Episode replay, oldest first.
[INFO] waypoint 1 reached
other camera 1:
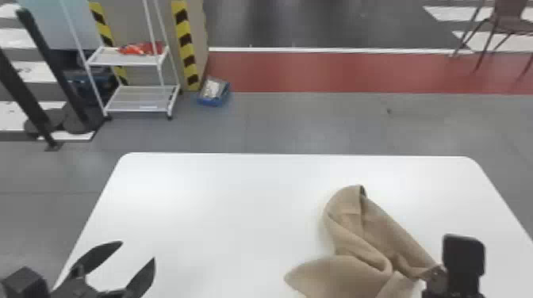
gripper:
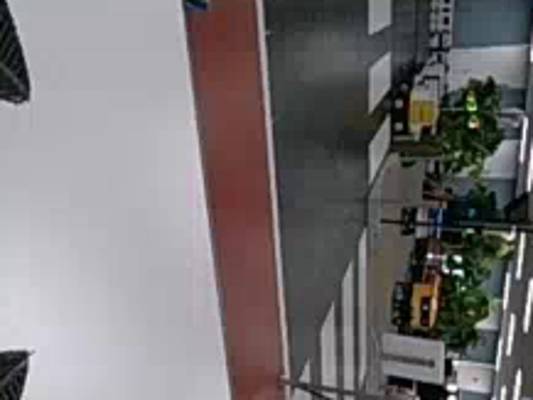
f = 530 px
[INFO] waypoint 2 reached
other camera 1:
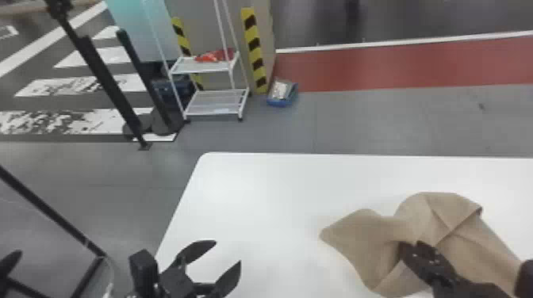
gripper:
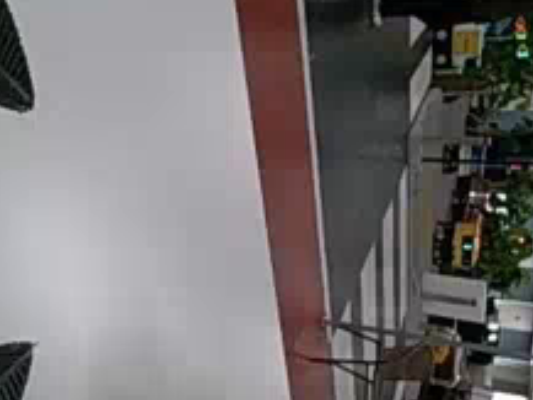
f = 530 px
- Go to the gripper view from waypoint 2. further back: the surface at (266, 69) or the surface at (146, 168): the surface at (266, 69)
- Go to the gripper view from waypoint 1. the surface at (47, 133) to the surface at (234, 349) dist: 8.6 ft
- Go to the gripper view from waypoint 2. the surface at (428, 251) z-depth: 29.5 ft
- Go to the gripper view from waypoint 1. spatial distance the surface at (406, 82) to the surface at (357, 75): 15.4 ft
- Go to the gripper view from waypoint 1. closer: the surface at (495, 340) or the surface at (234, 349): the surface at (234, 349)
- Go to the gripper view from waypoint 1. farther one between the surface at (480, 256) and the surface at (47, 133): the surface at (480, 256)
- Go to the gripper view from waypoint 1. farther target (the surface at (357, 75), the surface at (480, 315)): the surface at (480, 315)
